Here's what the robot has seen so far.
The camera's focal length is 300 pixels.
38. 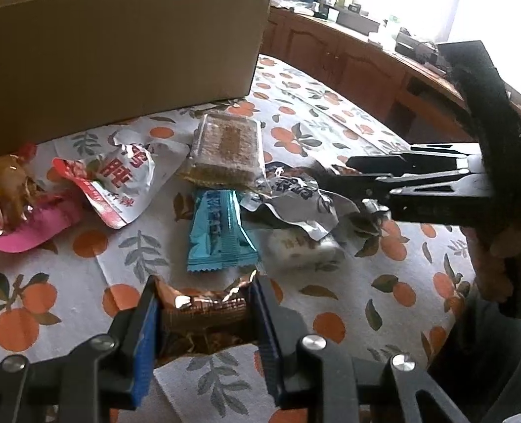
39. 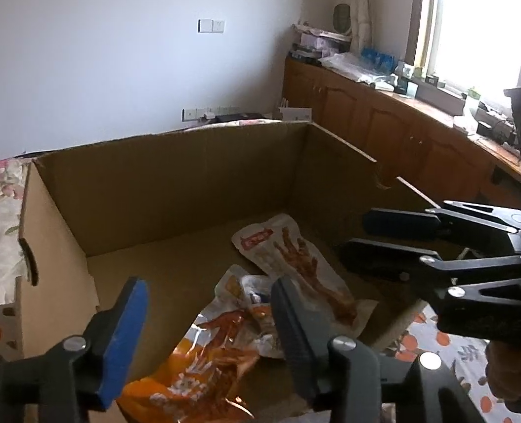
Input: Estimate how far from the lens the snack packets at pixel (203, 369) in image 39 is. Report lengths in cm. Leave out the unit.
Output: 19.7
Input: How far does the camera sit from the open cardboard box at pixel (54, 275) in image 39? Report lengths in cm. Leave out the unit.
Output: 16.6
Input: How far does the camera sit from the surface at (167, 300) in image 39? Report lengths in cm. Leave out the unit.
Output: 26.4
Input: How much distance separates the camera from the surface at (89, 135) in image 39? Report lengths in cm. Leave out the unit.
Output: 163.9
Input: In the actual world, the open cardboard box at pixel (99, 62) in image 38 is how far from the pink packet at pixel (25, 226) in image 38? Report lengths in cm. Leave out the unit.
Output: 14.0
